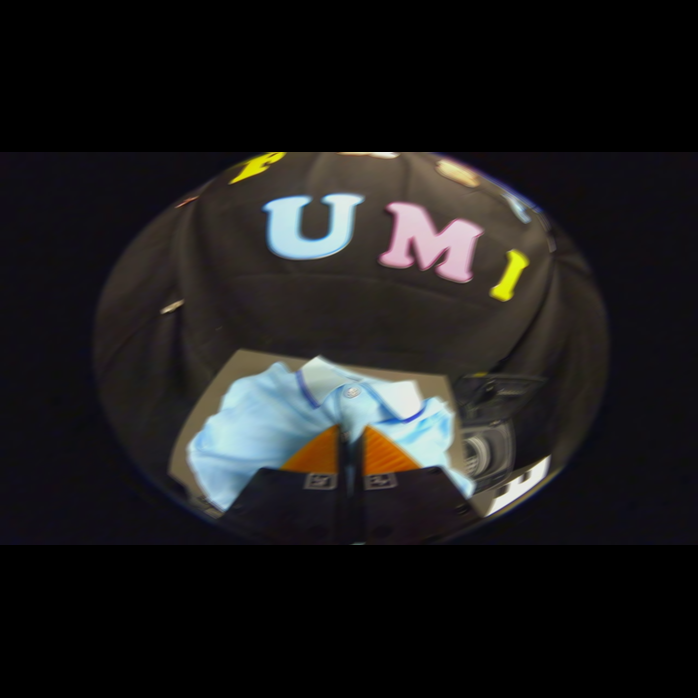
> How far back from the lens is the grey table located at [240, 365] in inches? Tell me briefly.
About 10.6 inches.
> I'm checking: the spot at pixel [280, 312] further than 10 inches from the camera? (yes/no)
yes
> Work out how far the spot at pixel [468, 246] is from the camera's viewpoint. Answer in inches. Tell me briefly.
16.2 inches or so.
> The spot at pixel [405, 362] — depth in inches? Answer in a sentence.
I'd estimate 31.8 inches.
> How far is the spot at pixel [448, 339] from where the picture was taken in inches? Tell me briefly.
27.9 inches, roughly.
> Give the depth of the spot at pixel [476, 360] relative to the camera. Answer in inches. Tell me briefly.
Maybe 31.1 inches.
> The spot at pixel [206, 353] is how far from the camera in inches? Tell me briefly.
Looks like 30.0 inches.
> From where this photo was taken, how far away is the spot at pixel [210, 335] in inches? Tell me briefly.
About 27.3 inches.
